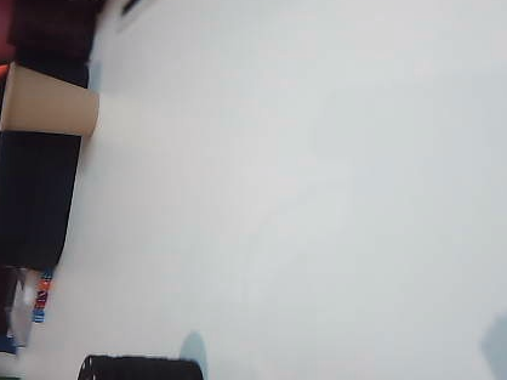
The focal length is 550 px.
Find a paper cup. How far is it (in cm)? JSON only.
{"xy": [51, 97], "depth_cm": 59.5}
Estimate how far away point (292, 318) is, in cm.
21.6
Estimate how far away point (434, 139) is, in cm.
16.3
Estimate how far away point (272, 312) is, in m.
0.23
